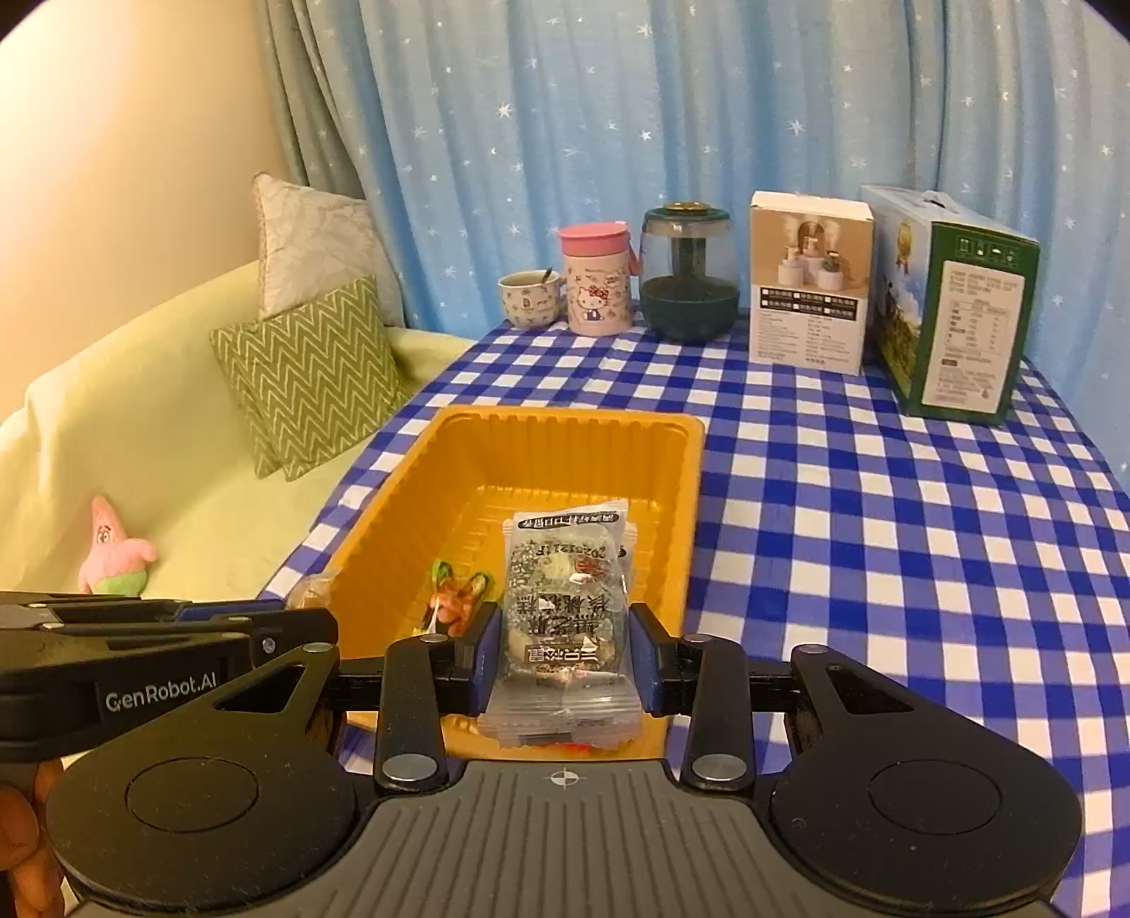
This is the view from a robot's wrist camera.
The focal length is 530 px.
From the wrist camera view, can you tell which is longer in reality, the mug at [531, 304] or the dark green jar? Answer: dark green jar
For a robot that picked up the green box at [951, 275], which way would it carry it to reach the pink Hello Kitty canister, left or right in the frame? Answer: left
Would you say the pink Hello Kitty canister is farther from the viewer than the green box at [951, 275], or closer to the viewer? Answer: farther
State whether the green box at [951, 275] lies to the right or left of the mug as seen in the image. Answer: right
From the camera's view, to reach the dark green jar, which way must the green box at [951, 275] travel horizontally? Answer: left
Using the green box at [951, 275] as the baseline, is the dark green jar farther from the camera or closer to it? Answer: farther
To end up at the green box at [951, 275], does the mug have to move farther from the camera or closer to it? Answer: closer
